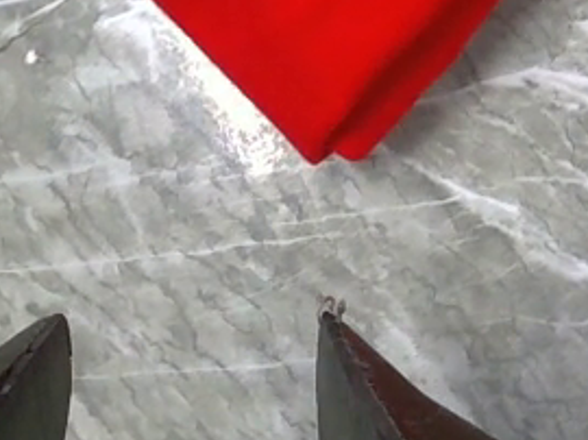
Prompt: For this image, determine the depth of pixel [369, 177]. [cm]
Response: Approx. 22.5 cm

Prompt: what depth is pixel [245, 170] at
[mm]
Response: Approx. 236 mm

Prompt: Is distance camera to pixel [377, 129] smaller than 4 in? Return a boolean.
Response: False

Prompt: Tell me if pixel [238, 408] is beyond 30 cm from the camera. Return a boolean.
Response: False

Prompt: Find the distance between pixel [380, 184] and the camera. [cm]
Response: Approx. 22.4 cm

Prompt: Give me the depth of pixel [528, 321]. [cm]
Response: Approx. 21.6 cm

